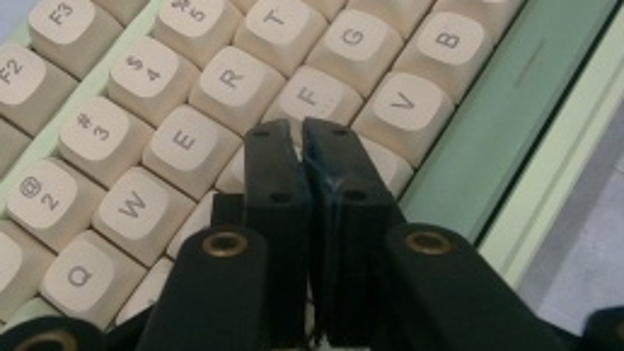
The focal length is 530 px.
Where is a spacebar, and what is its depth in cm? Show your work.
Pixel: (472, 163)
Opposite edges: (502, 41), (570, 83)
Apparent span = sqrt((570 - 502)^2 + (83 - 41)^2) = 80 px
True span: about 1.8 cm
Depth = focal length * true span / apparent span = 530 * 1.8 / 80 = 11.9 cm
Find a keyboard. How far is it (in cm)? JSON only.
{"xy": [448, 27], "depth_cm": 12.0}
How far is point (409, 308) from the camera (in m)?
0.069
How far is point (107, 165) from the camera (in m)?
0.120
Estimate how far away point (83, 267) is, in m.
0.113
